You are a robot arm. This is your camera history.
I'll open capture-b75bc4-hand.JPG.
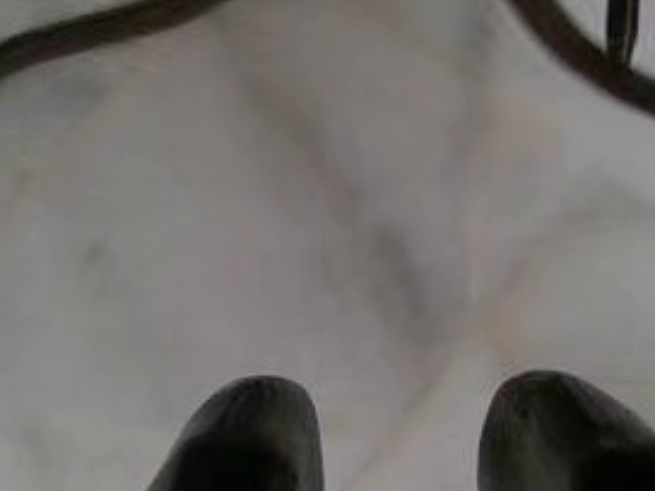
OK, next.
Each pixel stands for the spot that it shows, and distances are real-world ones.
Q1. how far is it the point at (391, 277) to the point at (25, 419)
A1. 27.2cm

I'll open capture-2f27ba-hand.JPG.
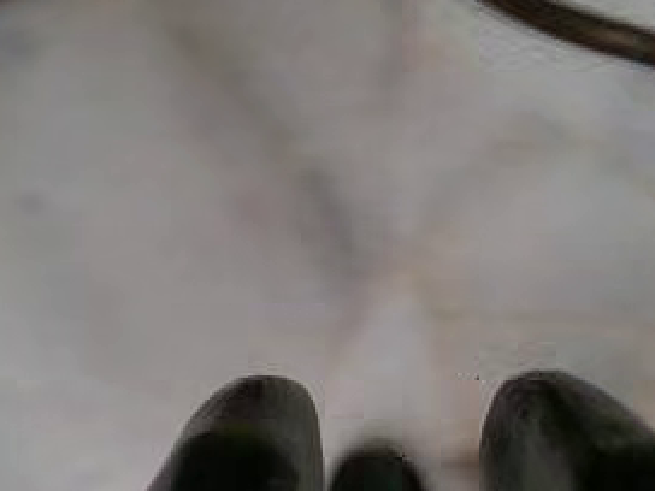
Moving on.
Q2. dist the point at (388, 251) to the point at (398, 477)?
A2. 15.6cm

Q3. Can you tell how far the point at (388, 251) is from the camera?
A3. 68.0cm

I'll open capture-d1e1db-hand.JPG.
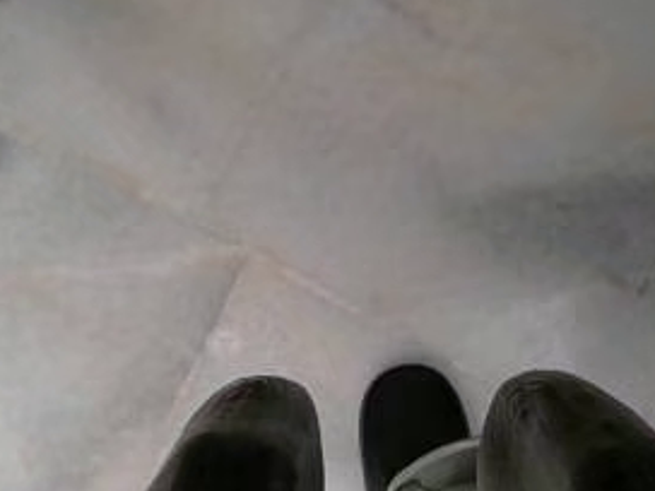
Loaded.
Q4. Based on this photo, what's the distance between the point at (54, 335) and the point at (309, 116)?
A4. 22.8cm

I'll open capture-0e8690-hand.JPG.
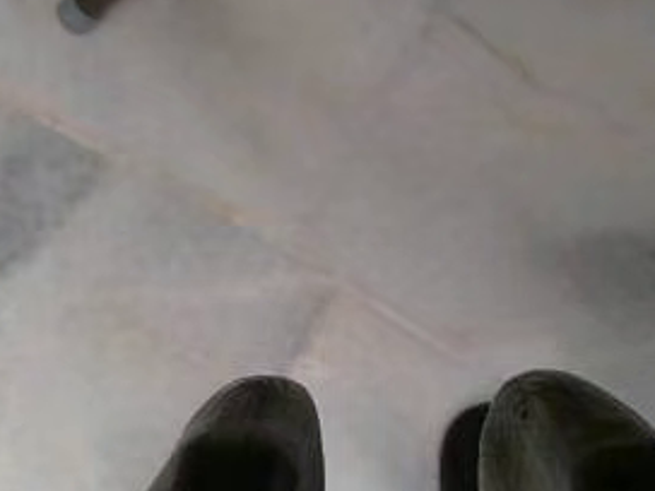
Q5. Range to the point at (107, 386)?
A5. 66.7cm

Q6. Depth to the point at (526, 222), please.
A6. 66.1cm

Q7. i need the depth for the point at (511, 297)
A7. 65.5cm

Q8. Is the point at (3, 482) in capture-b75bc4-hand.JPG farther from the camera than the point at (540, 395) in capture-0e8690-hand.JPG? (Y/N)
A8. Y

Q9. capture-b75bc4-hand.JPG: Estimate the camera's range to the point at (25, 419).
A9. 67.2cm

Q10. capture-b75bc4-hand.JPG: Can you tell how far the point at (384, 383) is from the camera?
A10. 66.7cm

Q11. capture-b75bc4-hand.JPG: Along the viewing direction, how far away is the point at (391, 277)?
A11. 68.2cm

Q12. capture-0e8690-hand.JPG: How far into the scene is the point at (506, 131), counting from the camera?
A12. 66.9cm

